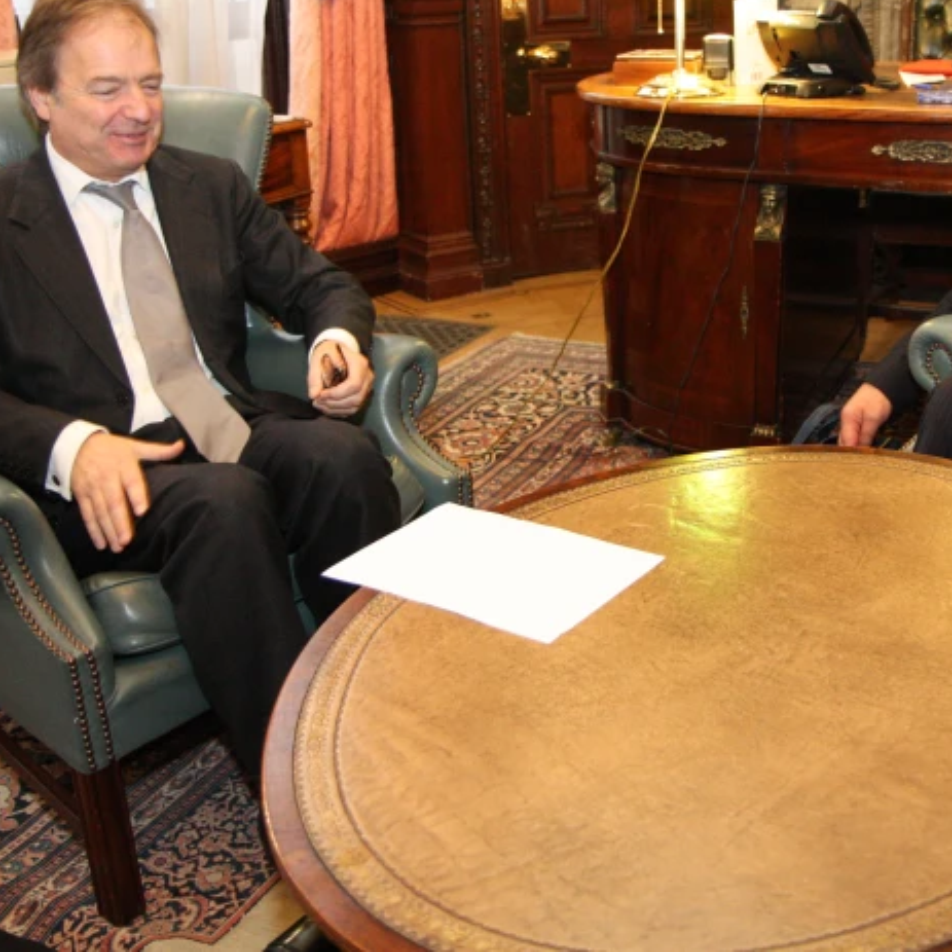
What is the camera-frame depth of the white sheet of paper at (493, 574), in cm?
144.2
